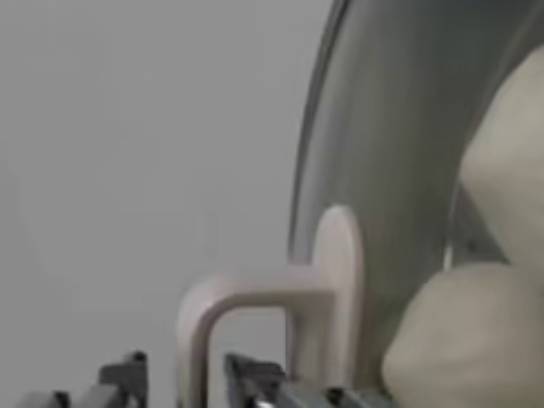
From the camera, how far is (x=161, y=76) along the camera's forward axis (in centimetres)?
49.4

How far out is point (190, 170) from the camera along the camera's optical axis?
501 mm

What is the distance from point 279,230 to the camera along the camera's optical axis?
1.691 feet

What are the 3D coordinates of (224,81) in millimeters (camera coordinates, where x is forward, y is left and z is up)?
(503, 34, 84)

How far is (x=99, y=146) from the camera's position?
0.488m

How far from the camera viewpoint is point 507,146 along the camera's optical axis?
0.197m

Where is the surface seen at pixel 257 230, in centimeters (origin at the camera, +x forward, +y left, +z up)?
(51.2, 1.2, -1.8)

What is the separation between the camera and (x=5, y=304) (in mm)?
480

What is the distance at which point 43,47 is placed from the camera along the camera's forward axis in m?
0.478

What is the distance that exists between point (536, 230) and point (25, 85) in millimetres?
374

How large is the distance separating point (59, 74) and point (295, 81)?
0.162 meters

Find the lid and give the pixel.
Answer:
(366, 188)

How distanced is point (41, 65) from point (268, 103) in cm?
15.7

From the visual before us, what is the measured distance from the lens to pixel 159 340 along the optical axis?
1.646ft

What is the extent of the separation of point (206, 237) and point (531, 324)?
11.28 inches
